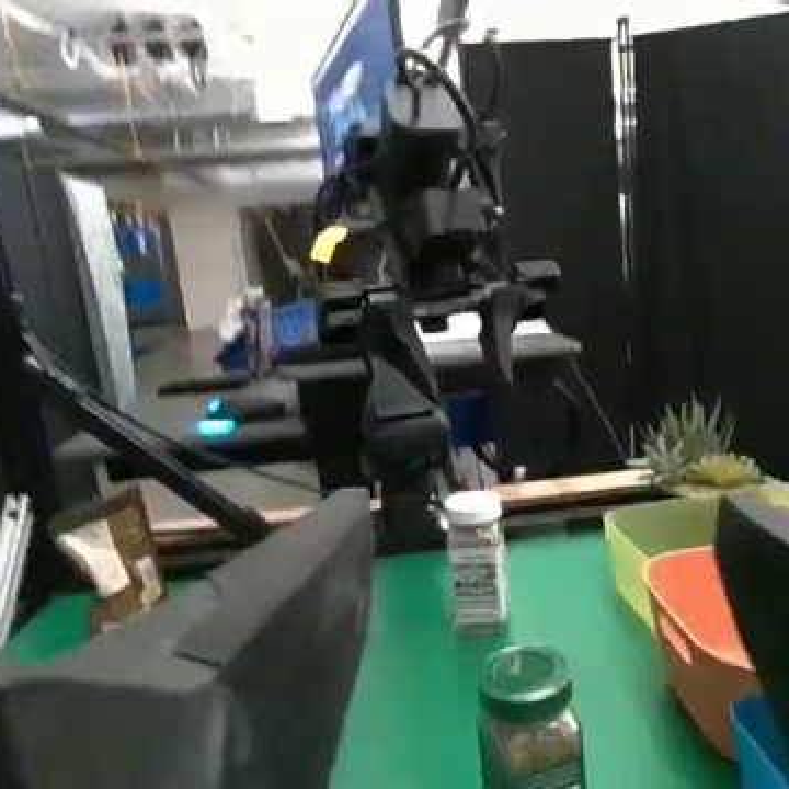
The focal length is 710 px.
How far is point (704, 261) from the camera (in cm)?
237.1
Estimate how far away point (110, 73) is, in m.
4.068
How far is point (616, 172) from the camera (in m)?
2.364
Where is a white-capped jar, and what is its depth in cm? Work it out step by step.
Position in the image: (472, 511)
Opposite edges: (469, 491), (485, 634)
Size in the image = √((485 − 469)² + (634 − 491)²) = 144 px
Physical size ≈ 11.8 cm
Distance = focal length × physical size ÷ size in the image = 710 × 11.8 ÷ 144 = 58.2 cm
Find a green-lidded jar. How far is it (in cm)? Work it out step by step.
Position in the image: (531, 733)
Opposite edges: (483, 717), (575, 717)
Size in the image = 575 − 483 = 92 px
Physical size ≈ 4.3 cm
Distance = focal length × physical size ÷ size in the image = 710 × 4.3 ÷ 92 = 33.2 cm
